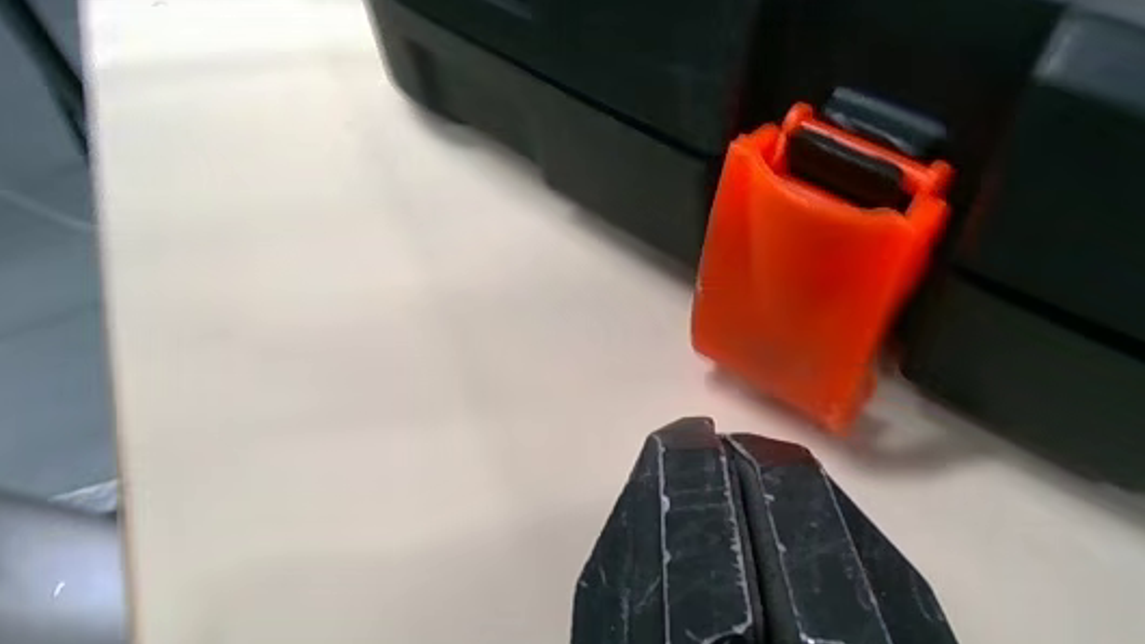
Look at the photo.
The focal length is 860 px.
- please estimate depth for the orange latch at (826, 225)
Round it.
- 10 cm
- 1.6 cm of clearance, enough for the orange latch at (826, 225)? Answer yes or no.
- no
